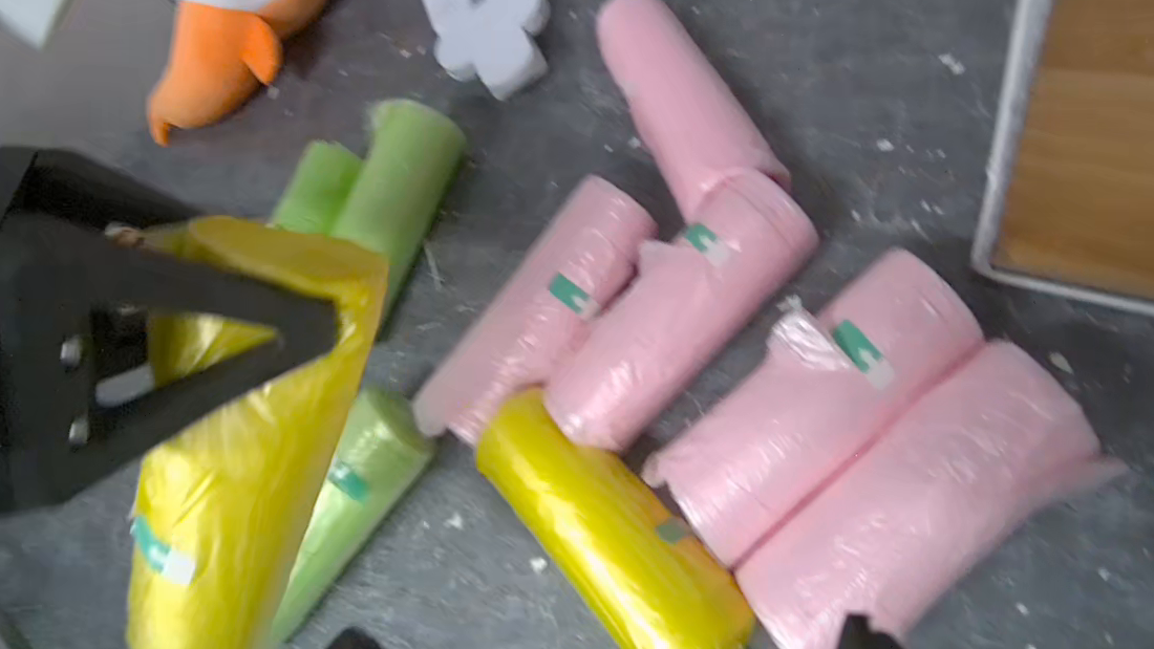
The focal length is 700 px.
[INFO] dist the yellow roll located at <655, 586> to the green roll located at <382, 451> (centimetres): 15.2
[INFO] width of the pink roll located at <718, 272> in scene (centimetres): 4.8
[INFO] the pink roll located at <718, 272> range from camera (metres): 0.307
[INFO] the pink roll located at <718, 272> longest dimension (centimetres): 13.9
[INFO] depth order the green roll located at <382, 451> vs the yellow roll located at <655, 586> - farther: green roll
